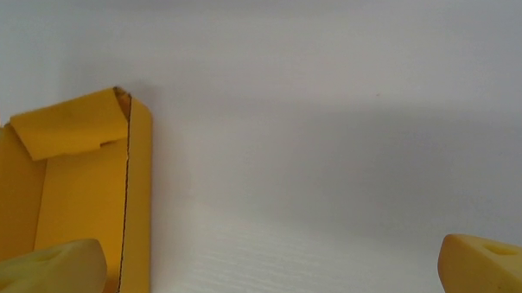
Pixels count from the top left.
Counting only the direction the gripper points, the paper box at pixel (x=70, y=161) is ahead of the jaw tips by 17 cm.
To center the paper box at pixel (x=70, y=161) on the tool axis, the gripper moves 16 cm to the left and 7 cm down.
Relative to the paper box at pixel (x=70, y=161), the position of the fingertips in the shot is lower.
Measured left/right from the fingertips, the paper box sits 16 cm to the left.
